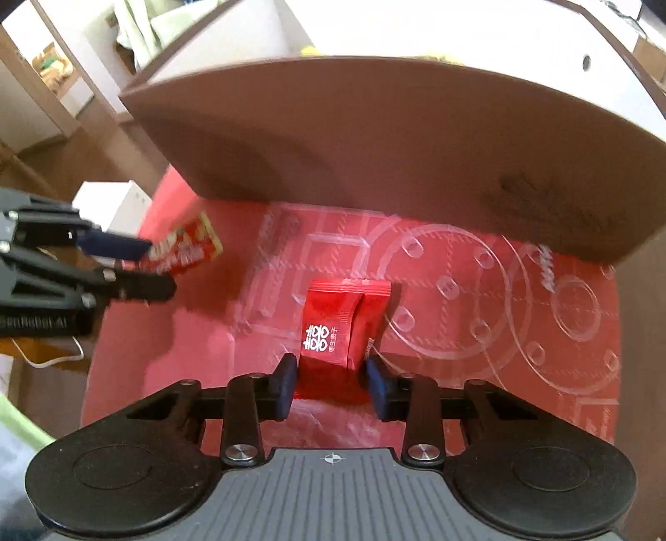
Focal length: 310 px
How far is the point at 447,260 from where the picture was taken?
I'd estimate 166 mm.

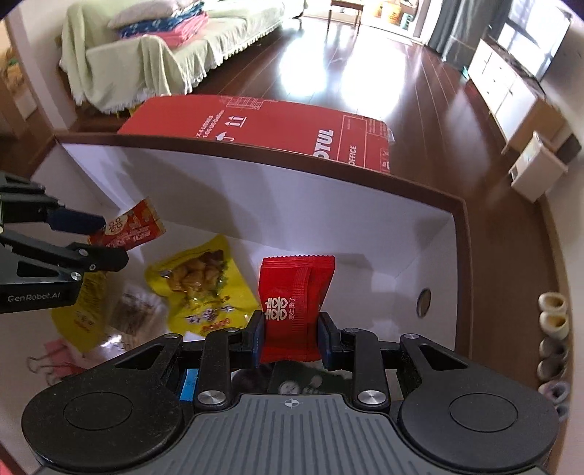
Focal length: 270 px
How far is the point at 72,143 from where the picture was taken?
I'd estimate 177 mm.

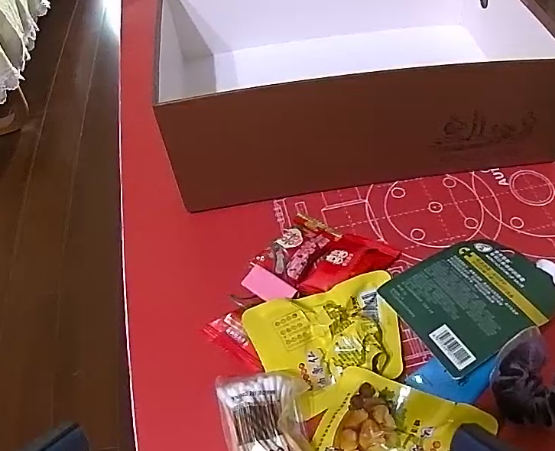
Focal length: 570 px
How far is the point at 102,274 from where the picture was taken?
I'd estimate 1278 mm.

